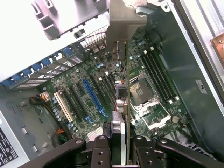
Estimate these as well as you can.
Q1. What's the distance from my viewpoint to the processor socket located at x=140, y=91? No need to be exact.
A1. 37 cm

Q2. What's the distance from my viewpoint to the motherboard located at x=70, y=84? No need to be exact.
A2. 37 cm

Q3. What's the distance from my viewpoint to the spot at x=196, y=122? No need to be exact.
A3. 37 cm

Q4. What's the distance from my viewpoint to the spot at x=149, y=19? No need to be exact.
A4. 28 cm

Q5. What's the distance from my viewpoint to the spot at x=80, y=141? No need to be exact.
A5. 10 cm

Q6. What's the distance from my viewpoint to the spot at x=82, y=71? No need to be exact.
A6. 37 cm

